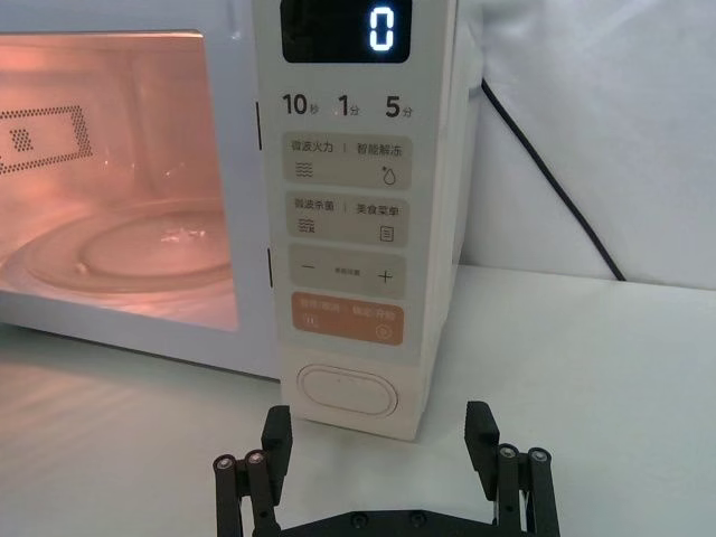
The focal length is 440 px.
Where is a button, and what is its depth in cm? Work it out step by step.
Position in the image: (349, 391)
Endpoints: (297, 379), (396, 400)
Apparent size = sqrt((396 - 297)^2 + (400 - 379)^2) = 101 px
Actual size: about 5.7 cm
Distance = focal length * actual size / apparent size = 440 * 5.7 / 101 = 24.8 cm
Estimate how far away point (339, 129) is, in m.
0.187
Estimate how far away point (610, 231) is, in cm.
45.8
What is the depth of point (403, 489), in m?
0.241
